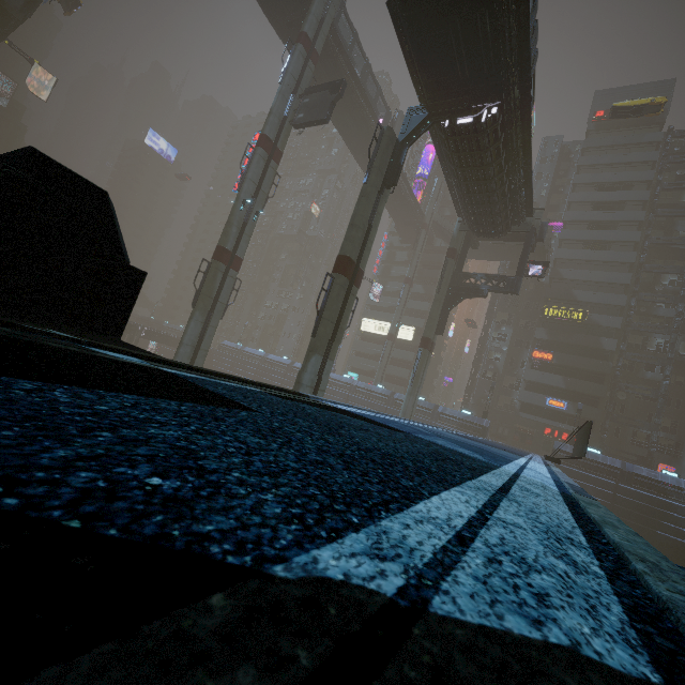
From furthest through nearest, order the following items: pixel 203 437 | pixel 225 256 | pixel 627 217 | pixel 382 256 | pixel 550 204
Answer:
pixel 382 256
pixel 550 204
pixel 627 217
pixel 225 256
pixel 203 437

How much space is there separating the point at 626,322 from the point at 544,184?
81.0 ft

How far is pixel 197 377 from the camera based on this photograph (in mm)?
3652

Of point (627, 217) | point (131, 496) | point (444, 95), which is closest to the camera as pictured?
point (131, 496)

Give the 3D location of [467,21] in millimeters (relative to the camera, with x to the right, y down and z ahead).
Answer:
(5438, -13981, 14938)

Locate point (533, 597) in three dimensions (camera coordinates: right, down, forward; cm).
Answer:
(51, 68, 91)

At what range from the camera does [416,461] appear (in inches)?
106

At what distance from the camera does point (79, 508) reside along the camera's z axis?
25.6 inches

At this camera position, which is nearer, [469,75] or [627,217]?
[469,75]

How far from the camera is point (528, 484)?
3.71m

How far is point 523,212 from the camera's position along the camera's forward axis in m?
26.6

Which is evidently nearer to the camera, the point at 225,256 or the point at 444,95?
the point at 444,95

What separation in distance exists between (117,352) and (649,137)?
68398 millimetres

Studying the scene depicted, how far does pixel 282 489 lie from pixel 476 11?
2052cm

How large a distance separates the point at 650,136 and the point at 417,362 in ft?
162

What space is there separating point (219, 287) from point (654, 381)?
170 ft

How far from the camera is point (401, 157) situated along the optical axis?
758 inches

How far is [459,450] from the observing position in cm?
554

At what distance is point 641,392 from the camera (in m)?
43.9

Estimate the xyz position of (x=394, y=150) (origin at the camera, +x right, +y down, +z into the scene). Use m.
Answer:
(2.93, -10.85, 19.34)

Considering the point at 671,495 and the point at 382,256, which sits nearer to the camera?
the point at 671,495

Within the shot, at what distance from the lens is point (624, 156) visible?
157 ft

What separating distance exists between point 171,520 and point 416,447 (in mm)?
3323
